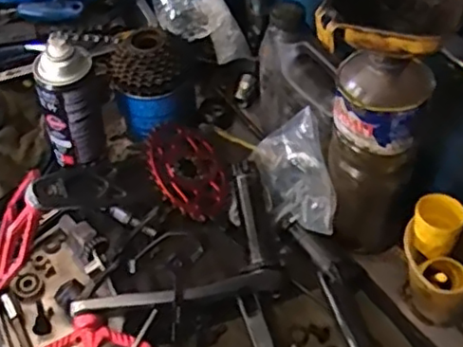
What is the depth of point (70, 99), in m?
0.665
